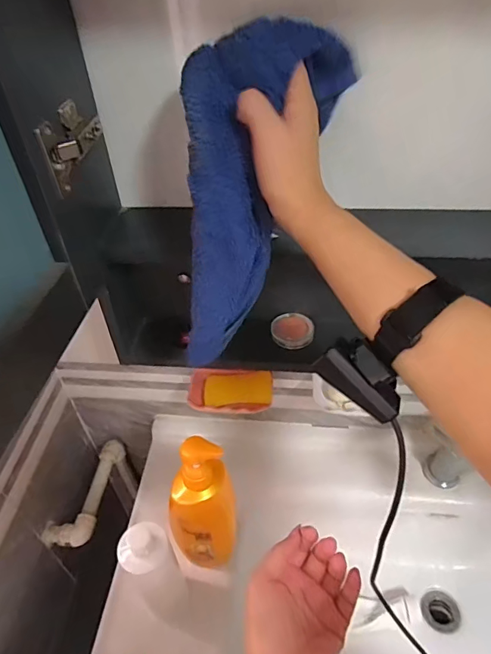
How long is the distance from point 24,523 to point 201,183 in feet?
2.026

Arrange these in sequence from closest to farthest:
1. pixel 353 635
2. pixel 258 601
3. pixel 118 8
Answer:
pixel 258 601
pixel 118 8
pixel 353 635

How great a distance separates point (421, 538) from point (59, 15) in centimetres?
88.0

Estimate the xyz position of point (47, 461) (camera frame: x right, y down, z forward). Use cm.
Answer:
(-33.4, 22.7, 74.8)

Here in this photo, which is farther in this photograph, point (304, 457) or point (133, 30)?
point (304, 457)

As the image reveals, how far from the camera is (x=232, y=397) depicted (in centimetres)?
68.9

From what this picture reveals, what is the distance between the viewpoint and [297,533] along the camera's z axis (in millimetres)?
391

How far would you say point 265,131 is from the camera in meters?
0.316

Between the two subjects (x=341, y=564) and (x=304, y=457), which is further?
(x=304, y=457)

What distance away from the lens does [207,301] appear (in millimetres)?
378

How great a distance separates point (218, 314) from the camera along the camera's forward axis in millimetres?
384

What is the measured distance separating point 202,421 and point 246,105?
23.36 inches

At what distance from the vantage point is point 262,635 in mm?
325

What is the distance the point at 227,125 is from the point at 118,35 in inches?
7.86

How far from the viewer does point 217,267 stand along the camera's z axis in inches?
14.21

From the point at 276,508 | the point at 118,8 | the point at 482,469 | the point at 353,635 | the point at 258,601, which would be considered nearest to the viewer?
the point at 482,469

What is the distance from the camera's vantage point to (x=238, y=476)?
0.780 meters

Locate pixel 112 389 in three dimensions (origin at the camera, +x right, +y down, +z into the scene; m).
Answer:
(-0.232, 0.108, 0.772)

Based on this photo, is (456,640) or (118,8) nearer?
(118,8)

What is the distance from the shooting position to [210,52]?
0.347 meters

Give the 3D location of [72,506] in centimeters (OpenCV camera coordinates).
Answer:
(-32.4, 33.6, 83.1)

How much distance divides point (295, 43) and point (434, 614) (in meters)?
0.838

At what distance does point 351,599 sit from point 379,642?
37.7 cm
